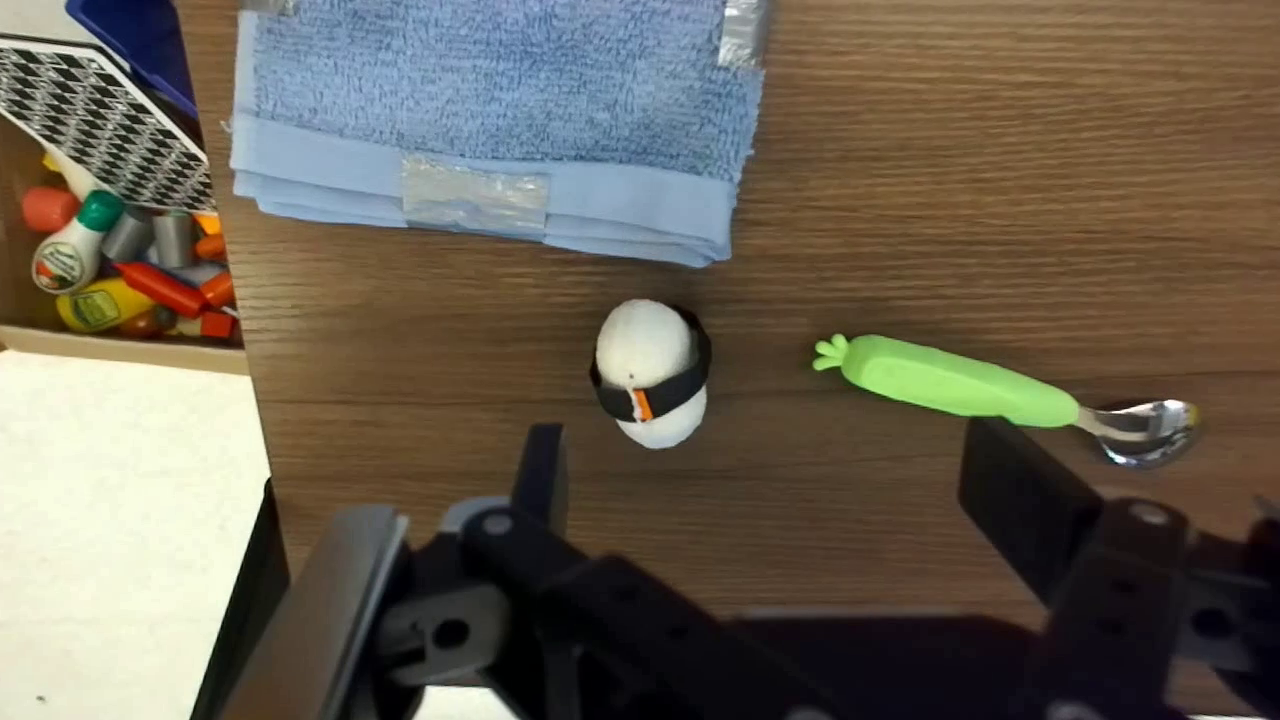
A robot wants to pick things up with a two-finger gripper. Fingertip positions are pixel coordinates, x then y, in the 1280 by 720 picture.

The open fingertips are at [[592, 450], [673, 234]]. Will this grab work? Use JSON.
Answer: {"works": true}

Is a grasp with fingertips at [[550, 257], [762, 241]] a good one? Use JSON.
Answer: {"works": false, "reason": "misses"}

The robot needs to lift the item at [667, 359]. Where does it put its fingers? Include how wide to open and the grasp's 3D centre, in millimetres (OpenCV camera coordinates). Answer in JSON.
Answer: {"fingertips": [[568, 356], [737, 366]], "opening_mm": 62, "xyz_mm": [4, -1, 268]}

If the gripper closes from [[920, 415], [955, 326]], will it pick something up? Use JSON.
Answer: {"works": true}

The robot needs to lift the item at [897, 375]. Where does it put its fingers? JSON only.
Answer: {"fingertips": [[919, 423], [964, 320]]}

